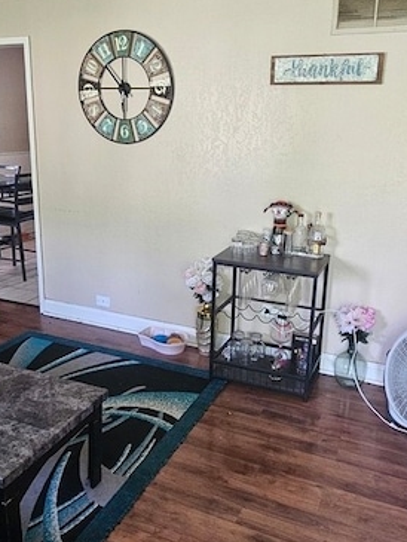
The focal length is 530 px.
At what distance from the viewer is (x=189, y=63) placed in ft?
11.0

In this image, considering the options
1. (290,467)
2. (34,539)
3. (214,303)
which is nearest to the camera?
(34,539)

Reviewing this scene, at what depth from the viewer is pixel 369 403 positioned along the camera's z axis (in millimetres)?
3127

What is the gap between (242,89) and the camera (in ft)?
10.7

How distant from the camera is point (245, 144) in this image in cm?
335

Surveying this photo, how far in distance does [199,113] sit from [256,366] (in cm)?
166

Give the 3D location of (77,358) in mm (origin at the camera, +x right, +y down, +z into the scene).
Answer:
(-844, 576, 3519)

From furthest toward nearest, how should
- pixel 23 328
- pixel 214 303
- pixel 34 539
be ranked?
pixel 23 328 > pixel 214 303 > pixel 34 539

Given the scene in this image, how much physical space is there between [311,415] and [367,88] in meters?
1.86

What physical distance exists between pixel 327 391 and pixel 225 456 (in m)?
0.94

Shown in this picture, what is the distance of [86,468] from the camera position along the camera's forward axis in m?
2.45

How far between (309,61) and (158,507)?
2481mm

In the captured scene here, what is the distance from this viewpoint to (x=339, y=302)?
3.35 m

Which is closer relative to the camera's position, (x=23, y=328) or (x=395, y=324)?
(x=395, y=324)

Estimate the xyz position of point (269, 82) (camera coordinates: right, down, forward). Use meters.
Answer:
(0.39, -1.15, 3.19)

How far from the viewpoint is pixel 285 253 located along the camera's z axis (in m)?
3.29

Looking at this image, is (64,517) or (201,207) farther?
(201,207)

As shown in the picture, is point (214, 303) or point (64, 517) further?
point (214, 303)

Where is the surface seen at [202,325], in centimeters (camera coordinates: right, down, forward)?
(-1, 37, 367)

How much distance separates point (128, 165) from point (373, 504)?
2.59 meters

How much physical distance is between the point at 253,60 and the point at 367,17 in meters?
0.68

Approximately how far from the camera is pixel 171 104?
11.4 feet

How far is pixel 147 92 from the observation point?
351cm
